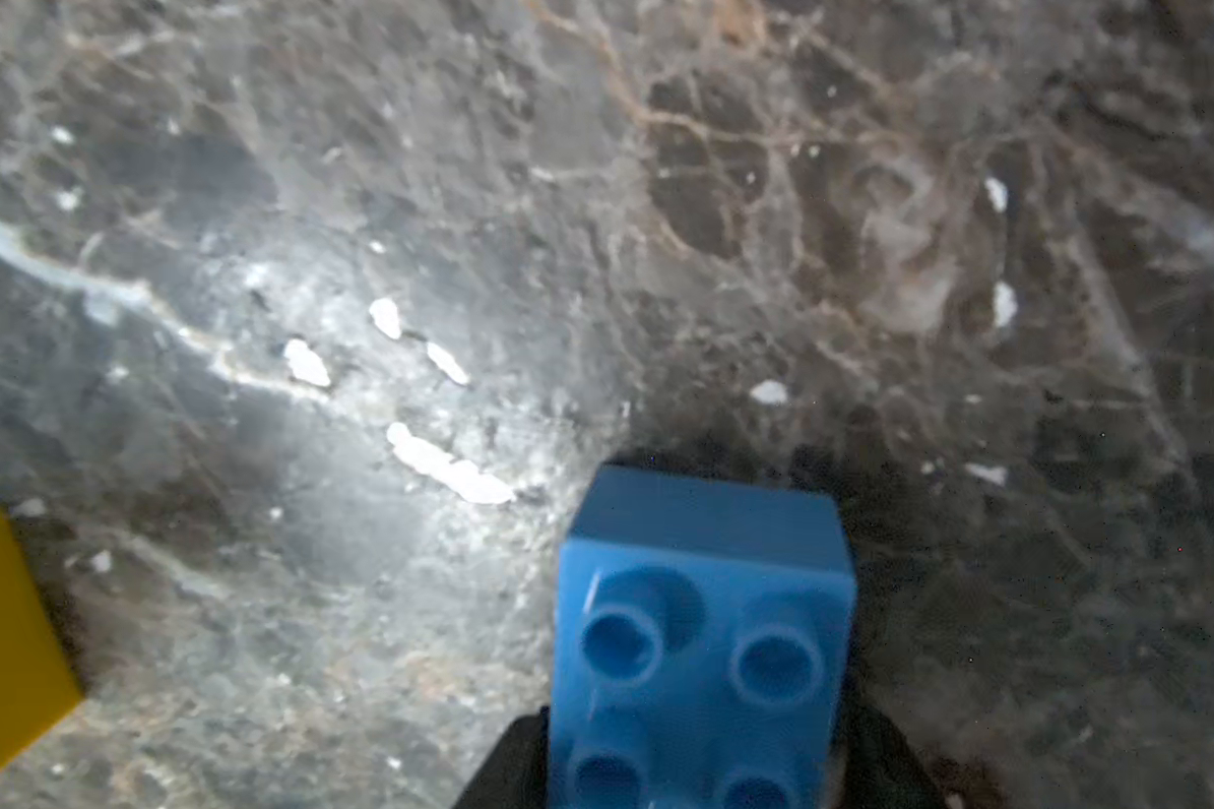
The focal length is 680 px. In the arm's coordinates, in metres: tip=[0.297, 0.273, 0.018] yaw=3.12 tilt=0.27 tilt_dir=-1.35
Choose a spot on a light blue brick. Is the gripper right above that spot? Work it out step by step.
Light blue brick: pixel (699, 680)
Where the gripper would land: (691, 746)
Error right in the picture ≈ 0.002 m
Error up in the picture ≈ 0.018 m
Picture right, in the arm's axes = (cos(yaw), sin(yaw)) = (cos(3.12), sin(3.12)) = (-1.000, 0.022)
Picture up, in the arm's axes = (-sin(yaw), cos(yaw)) = (-0.022, -1.000)
Move = error right · picture right + error up · picture up = 0.002 · (-1.000, 0.022) + 0.018 · (-0.022, -1.000) = (-0.002, -0.018) m
Goal = tip + move = (0.297, 0.273) + (-0.002, -0.018) = (0.295, 0.255) m
Length of the move = √((-0.002)² + (-0.018)²) = 0.018 m
Lined up (within 0.02 m)? 0.018 < 0.02, so yes
